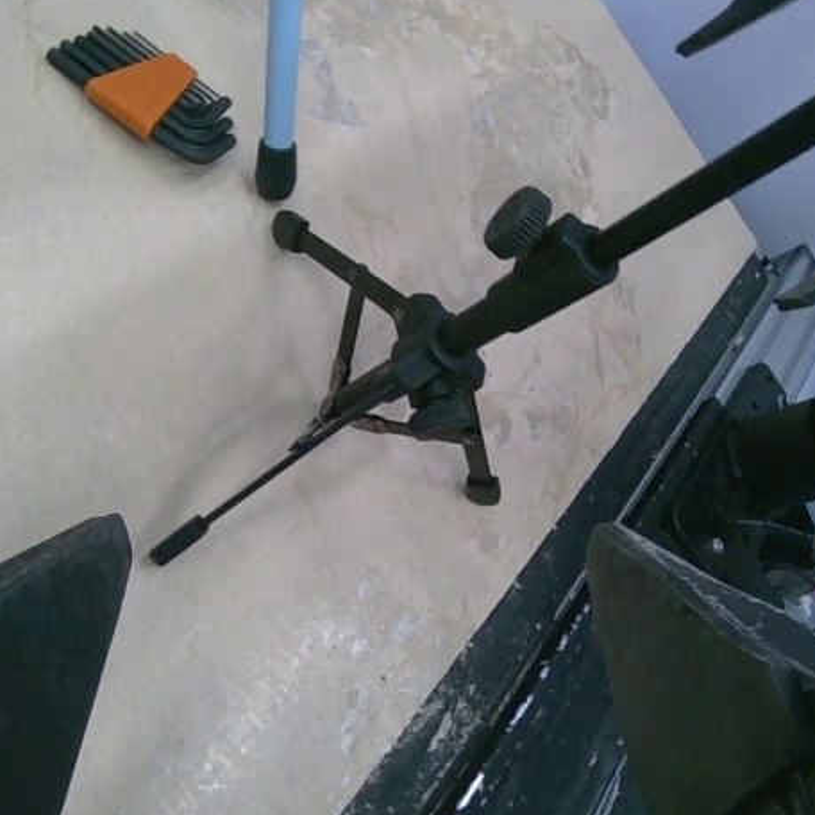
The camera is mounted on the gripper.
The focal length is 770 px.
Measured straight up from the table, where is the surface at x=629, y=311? 0 mm
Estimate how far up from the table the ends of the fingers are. 159 mm
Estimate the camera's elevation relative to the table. 284 mm
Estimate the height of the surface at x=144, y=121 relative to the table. 16 mm
